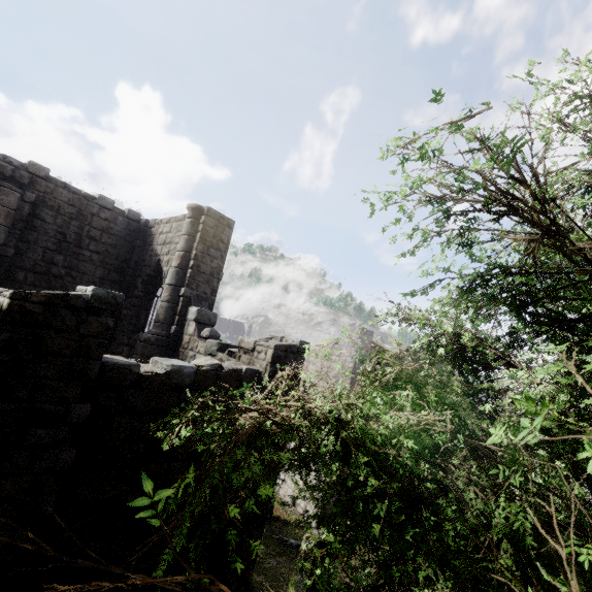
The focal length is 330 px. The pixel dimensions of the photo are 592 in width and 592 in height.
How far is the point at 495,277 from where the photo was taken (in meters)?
2.78

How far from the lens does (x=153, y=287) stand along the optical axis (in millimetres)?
14120

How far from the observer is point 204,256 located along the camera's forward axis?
11.9 m

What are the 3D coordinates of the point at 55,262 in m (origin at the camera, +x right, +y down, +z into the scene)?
(-9.12, -1.26, 12.92)

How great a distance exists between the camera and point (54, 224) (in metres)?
12.8

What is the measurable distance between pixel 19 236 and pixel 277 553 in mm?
17721

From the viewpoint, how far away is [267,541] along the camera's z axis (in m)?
16.7

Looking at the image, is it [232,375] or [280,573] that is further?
[280,573]

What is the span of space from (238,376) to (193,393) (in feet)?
3.79

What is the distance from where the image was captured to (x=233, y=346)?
10.2m

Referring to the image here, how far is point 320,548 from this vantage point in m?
7.66

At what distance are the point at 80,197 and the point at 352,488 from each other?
1474 centimetres

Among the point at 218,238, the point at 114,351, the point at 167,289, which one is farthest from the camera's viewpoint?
the point at 114,351

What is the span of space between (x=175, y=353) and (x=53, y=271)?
242 inches

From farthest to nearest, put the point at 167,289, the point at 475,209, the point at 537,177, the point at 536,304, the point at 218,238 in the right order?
the point at 218,238 > the point at 167,289 > the point at 536,304 > the point at 475,209 > the point at 537,177

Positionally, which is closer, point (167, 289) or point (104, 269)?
point (167, 289)

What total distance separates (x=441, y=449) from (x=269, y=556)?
1645cm

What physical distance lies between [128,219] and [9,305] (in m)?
11.5

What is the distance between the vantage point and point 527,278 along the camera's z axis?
2.83m

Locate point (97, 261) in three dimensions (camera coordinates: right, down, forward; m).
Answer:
(-8.17, -1.41, 13.98)

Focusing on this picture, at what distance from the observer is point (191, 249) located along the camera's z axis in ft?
38.8

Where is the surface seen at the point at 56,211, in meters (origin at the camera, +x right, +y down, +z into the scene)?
(-8.99, -3.15, 12.84)

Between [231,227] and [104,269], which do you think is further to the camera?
[104,269]
